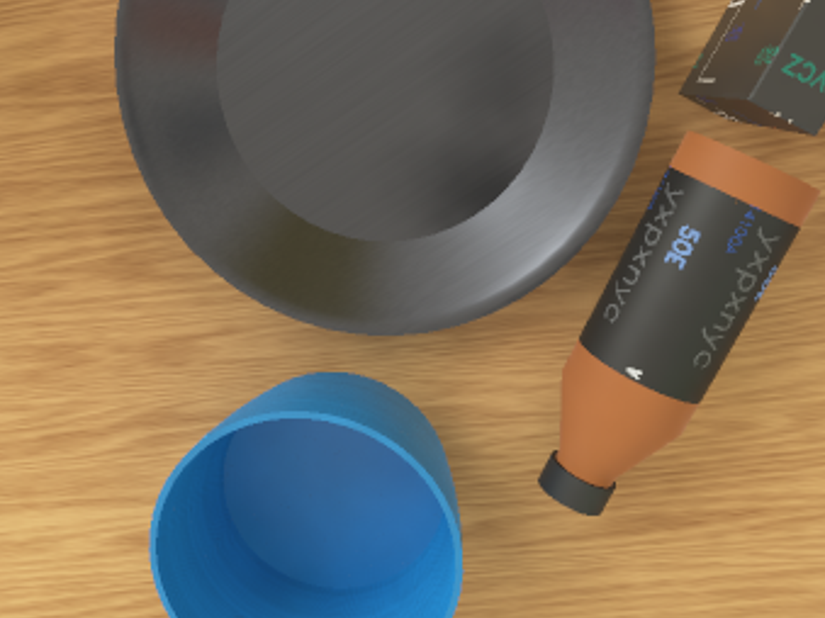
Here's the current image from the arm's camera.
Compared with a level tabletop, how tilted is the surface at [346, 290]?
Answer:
About 23 degrees.
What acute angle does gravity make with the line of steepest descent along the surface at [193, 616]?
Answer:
About 4 degrees.
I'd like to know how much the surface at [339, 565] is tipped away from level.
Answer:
About 0 degrees.
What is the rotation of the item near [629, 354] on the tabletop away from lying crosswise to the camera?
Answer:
About 66 degrees.
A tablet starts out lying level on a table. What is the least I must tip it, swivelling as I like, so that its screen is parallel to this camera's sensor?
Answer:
About 14 degrees.
